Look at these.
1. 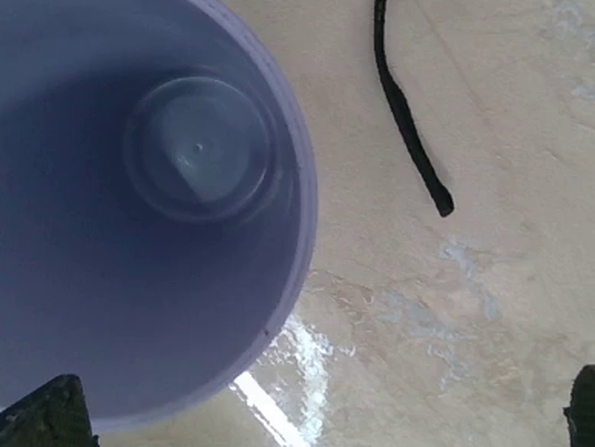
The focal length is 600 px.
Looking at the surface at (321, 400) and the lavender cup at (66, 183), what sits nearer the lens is the lavender cup at (66, 183).
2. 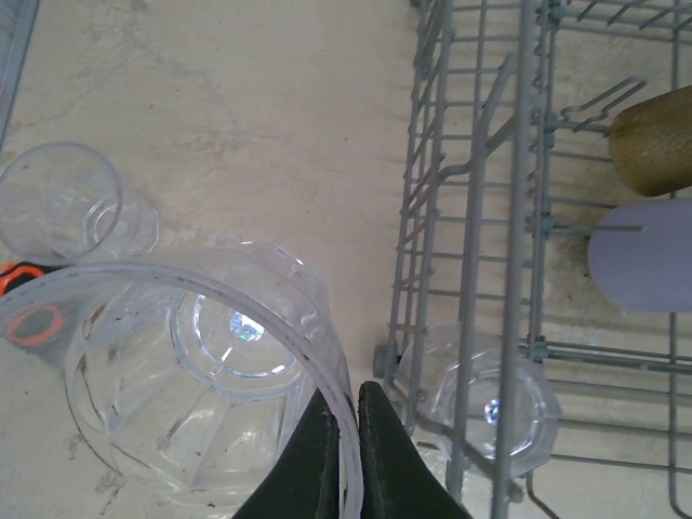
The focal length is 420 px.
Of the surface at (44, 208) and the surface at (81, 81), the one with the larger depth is the surface at (81, 81).
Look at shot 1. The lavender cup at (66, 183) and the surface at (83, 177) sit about 0.013 m from each other.
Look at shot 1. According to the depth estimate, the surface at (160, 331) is 0.146 m from the camera.
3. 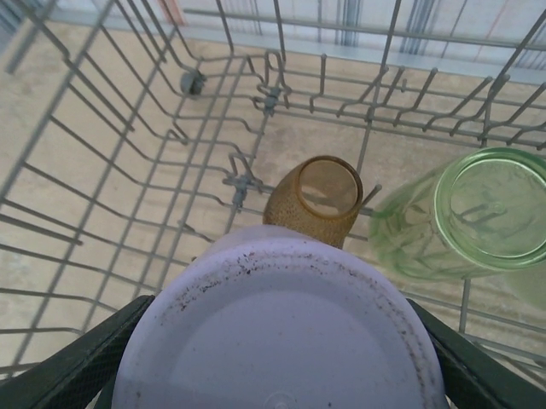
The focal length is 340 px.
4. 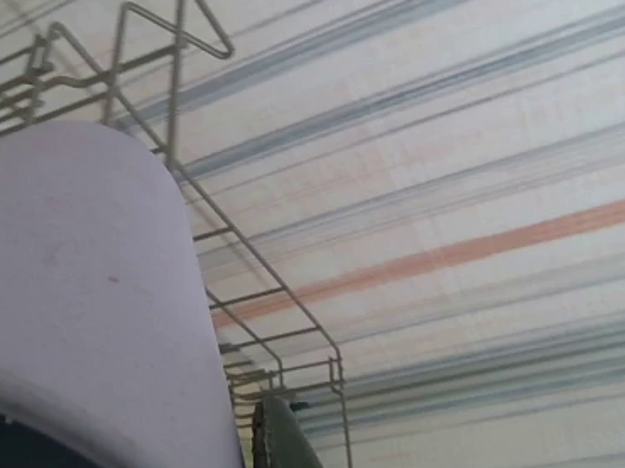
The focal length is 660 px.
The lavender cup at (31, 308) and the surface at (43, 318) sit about 0.002 m from each other.
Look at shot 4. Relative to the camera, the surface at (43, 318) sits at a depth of 0.068 m.
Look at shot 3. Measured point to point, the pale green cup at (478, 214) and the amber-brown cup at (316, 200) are 0.096 m apart.
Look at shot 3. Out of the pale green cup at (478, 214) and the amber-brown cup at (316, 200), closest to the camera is the pale green cup.
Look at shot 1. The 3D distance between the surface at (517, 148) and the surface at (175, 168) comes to 0.134 m.
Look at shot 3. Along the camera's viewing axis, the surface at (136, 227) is 0.382 m out.
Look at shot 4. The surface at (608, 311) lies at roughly 0.929 m from the camera.
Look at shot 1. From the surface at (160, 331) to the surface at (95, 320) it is 0.016 m.
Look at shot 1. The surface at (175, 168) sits 0.233 m from the camera.
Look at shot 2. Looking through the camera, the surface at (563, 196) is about 0.378 m away.
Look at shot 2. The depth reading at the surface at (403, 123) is 0.385 m.
